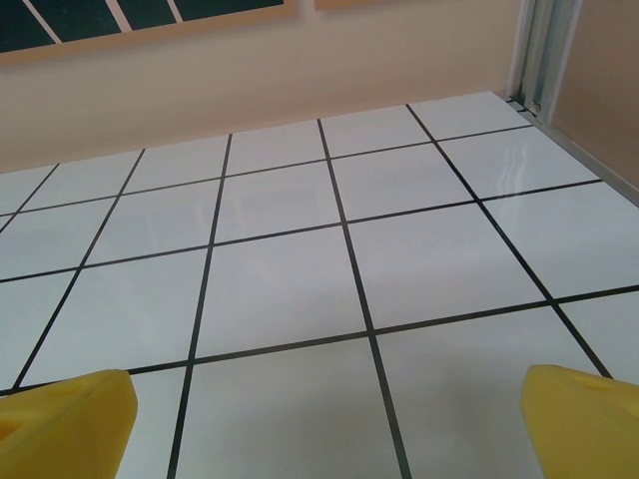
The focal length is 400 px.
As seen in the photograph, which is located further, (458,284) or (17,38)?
(17,38)

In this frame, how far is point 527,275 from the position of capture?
0.748 feet

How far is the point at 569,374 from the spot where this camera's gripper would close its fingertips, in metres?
0.05

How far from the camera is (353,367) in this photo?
0.20 m

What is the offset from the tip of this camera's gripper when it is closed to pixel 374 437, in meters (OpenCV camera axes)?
(0.022, 0.050, 0.078)

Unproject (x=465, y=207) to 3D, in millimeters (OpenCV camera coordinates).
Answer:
(106, -27, 285)

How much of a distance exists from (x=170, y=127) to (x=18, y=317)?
275 mm

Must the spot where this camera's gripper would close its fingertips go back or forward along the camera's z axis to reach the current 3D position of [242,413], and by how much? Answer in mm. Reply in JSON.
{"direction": "forward", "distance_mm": 94}

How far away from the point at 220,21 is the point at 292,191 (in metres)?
0.21

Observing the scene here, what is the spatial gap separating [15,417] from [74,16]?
451 mm

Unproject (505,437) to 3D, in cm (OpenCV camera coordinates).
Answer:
(7.8, 8.1, 16.3)

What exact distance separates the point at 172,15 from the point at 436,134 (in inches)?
11.46

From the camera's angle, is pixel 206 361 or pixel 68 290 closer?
pixel 206 361

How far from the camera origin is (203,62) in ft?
1.39

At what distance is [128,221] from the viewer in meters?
0.33

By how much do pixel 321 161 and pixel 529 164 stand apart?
17.5 centimetres

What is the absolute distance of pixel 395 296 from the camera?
230 millimetres

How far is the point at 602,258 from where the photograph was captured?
230 millimetres

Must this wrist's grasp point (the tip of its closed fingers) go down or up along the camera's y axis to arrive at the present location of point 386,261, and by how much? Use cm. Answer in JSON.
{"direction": "up", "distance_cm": 2.3}

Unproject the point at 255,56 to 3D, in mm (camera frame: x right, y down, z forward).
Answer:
(-70, -203, 426)

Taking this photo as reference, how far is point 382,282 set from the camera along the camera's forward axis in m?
0.24

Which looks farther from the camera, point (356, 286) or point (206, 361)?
point (356, 286)

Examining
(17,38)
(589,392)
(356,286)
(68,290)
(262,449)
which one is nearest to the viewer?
(589,392)

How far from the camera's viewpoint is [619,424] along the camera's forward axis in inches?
2.54

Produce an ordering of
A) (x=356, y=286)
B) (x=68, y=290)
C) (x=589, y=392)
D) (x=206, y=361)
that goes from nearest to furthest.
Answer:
1. (x=589, y=392)
2. (x=206, y=361)
3. (x=356, y=286)
4. (x=68, y=290)

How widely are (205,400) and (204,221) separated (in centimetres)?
15.9

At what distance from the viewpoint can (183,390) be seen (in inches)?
7.92
